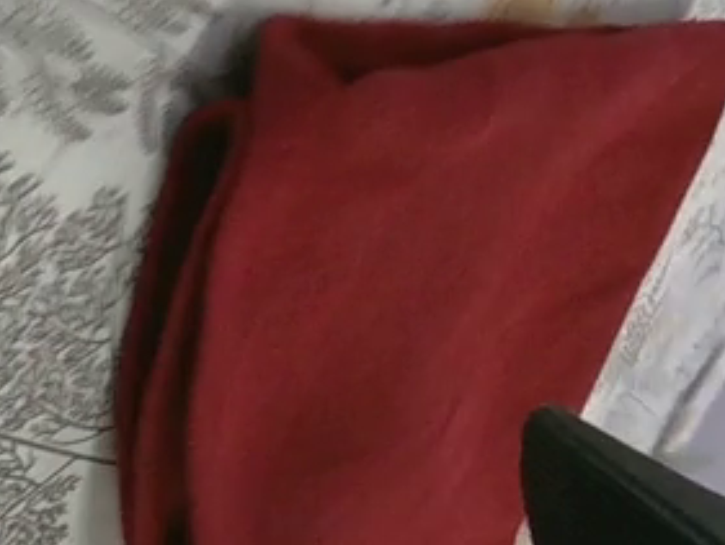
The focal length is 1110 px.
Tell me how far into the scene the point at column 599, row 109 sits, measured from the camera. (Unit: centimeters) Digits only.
28.9
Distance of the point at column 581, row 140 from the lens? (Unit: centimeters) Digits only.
29.1
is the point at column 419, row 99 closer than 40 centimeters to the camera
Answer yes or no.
Yes.
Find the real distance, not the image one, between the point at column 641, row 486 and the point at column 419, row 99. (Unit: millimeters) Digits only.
117
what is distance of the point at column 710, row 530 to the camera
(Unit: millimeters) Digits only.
100
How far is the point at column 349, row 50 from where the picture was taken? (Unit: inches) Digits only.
8.0
